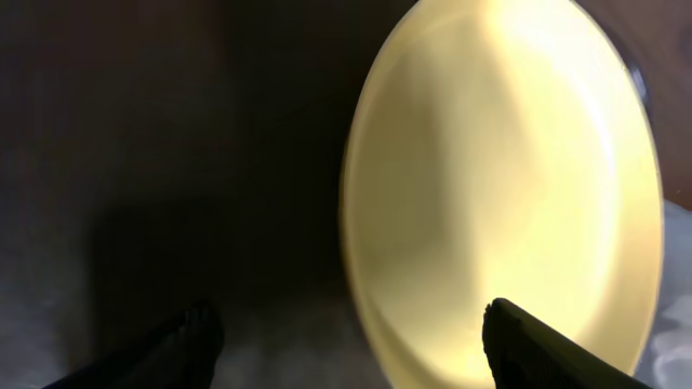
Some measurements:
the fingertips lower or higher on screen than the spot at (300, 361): Higher.
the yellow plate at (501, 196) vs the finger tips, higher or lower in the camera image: Higher.
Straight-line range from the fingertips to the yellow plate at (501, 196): 10cm.
